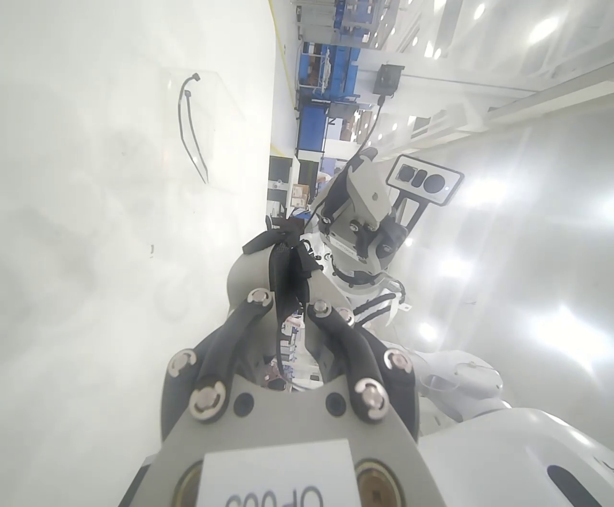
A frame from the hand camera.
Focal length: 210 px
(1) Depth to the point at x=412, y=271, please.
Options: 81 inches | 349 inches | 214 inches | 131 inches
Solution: 214 inches
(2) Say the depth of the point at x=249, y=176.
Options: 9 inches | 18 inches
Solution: 18 inches
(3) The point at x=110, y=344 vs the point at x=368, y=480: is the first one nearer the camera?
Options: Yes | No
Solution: No
